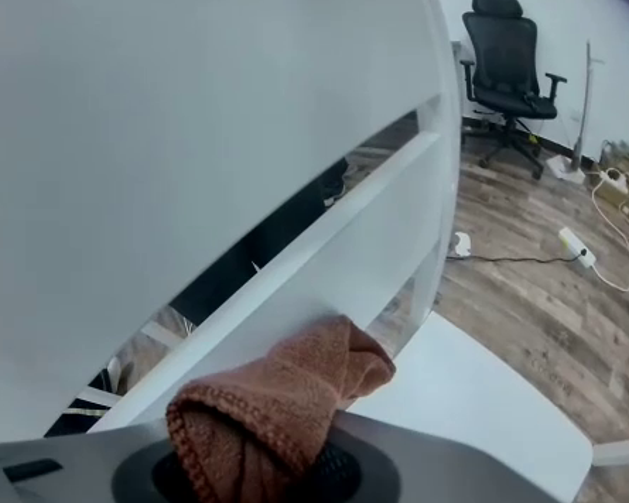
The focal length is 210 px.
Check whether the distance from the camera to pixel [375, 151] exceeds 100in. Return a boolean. false
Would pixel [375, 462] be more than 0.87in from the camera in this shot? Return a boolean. true
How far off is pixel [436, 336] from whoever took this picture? 11.9in
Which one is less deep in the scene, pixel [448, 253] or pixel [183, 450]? pixel [183, 450]
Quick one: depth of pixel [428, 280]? 10.1in
